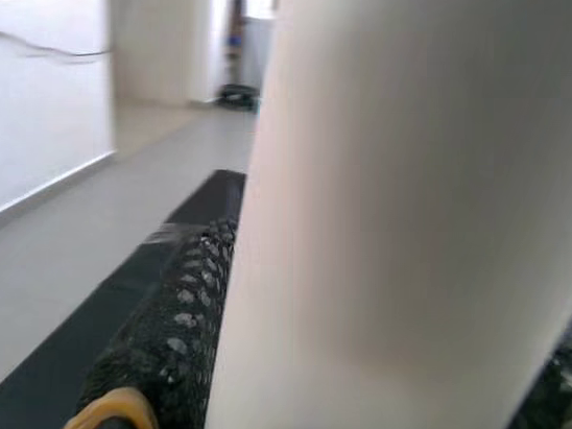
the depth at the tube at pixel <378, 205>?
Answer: 1.8 inches or so.
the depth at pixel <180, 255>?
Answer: 3.0 inches or so.
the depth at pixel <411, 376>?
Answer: 2.2 inches or so.
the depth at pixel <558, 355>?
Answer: 2.4 inches or so.
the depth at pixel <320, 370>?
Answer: 2.2 inches or so.
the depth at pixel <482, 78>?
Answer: 1.5 inches or so.
